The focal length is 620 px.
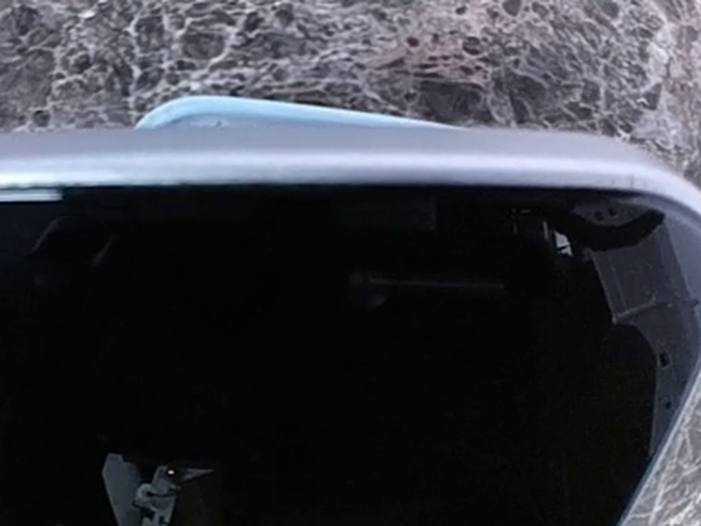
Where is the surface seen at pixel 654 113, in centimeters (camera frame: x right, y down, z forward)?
(6.7, -3.1, 12.2)

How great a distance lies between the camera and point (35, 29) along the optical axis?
0.331 ft

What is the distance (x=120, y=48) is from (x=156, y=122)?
16 mm

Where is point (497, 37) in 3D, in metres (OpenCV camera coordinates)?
(0.030, -0.044, 0.115)

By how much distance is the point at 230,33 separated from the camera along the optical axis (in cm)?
10.7

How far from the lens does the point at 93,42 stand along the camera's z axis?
0.103 meters

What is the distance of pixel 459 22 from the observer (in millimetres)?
114

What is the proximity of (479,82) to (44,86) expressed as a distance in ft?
0.270

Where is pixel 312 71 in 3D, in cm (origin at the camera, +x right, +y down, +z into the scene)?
(-0.6, -3.5, 11.0)

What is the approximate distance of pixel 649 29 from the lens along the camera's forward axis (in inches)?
4.78

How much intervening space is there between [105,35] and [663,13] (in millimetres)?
119

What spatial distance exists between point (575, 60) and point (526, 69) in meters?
0.012

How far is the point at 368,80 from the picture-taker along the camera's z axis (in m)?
0.112

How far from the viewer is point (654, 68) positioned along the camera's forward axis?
122mm

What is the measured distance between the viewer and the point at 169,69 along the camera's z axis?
10.6 cm

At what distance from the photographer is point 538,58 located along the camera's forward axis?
0.117m

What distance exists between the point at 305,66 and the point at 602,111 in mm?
62
